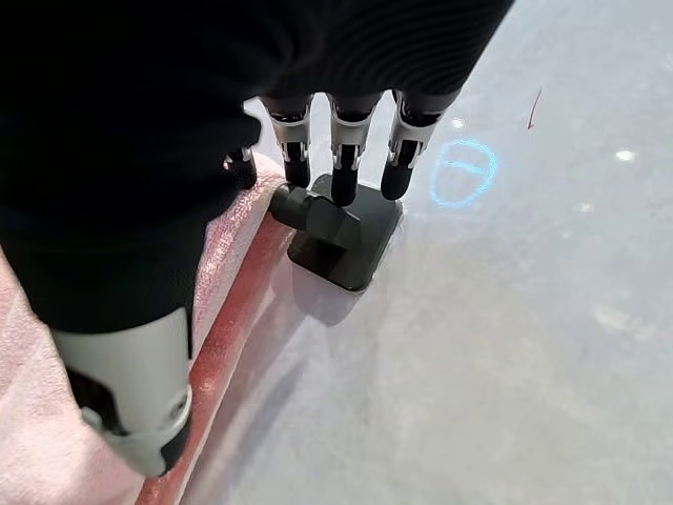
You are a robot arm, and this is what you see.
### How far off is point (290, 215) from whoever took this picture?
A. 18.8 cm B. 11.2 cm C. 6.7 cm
A.

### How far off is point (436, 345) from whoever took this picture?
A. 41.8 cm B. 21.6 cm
B.

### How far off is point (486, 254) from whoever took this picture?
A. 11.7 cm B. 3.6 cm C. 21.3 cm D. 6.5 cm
C.

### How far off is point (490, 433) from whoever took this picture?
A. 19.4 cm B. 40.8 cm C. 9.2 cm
A.

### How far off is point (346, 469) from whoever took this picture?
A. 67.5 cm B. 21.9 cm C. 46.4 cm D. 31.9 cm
B.

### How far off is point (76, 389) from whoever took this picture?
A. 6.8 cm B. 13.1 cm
A.

